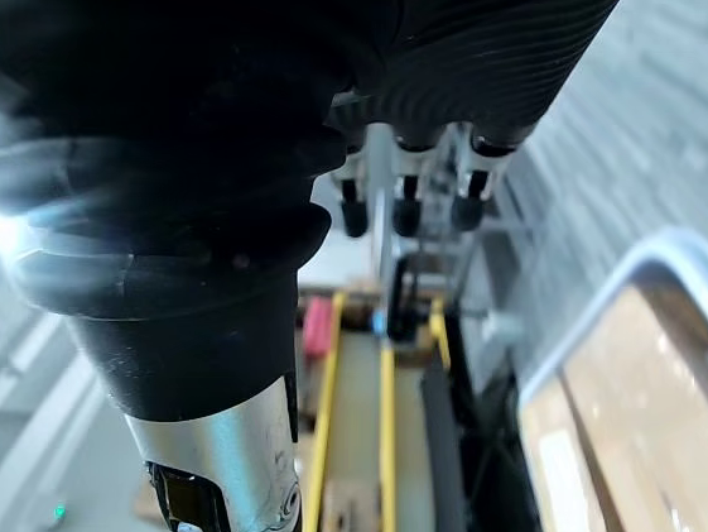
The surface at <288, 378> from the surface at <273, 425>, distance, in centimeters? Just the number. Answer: 1.1
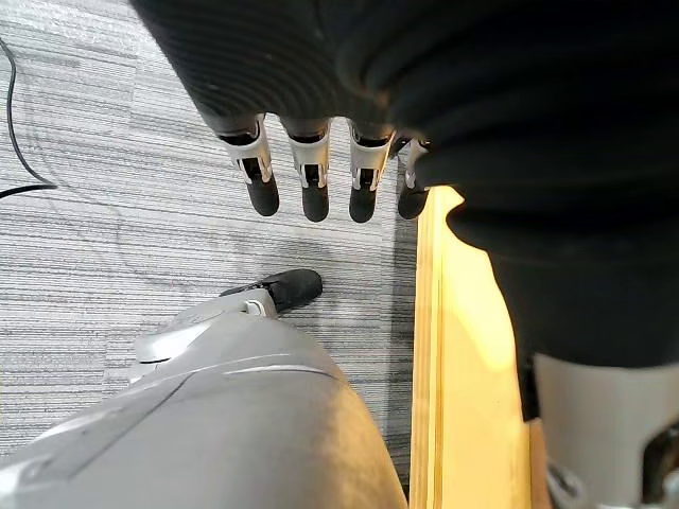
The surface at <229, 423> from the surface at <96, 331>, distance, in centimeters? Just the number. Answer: 56.4
